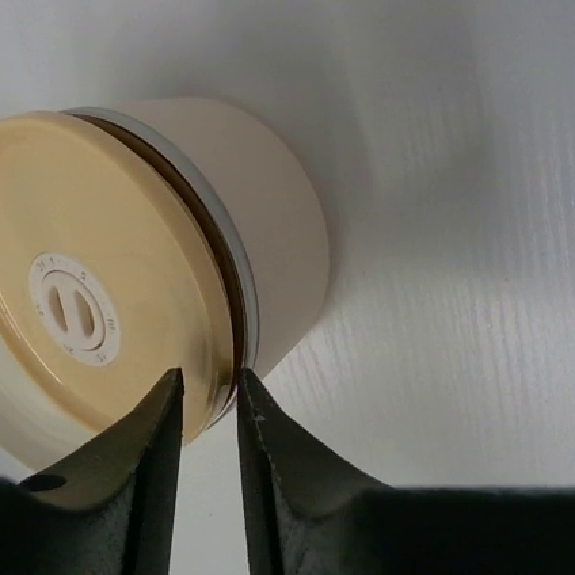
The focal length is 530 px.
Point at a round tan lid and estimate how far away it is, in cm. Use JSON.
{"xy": [92, 265], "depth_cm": 15.8}
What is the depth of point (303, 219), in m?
0.17
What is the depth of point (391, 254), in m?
0.18
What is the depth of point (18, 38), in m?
0.24
